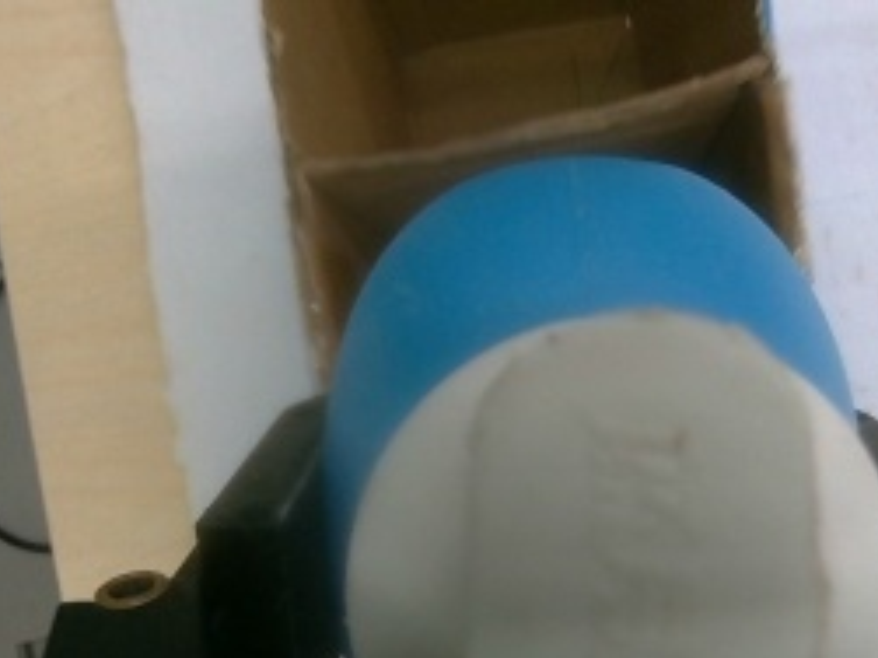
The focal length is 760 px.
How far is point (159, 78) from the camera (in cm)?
33.8
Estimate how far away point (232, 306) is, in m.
0.335
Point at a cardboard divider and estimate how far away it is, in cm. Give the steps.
Position in the image: (526, 134)
Edges: (291, 192), (785, 118)
Size in pixels = sqrt((785 - 291)**2 + (192 - 118)**2) = 500 px
Real size ~ 9.8 cm
Depth = focal length * real size / size in pixels = 760 * 9.8 / 500 = 14.9 cm
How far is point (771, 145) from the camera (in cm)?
14.7
